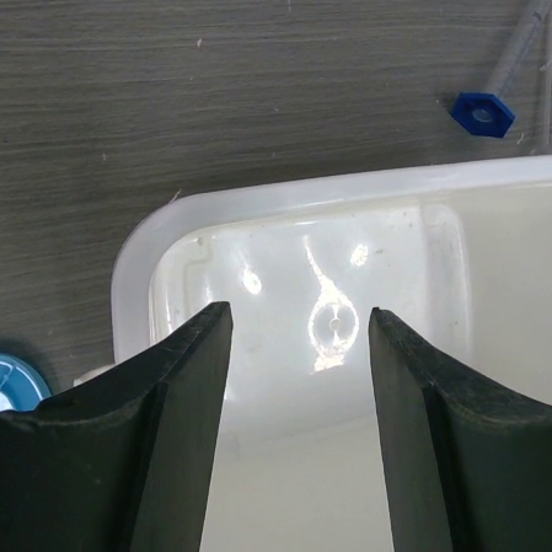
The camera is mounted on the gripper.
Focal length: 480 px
Centering the tool tip on the blue cap located at column 483, row 114 calls for a sideways translation of 159 millimetres right.
The sideways correction needed to align the end effector with the white bin located at column 530, row 266 is 184 millimetres right.
Moving straight along its axis, the tool tip reaches the level of the white bin located at column 530, row 266 after 162 millimetres.
Ignoring sideways offset, the blue cap located at column 483, row 114 is ahead of the fingertips along the tool axis by 288 millimetres.
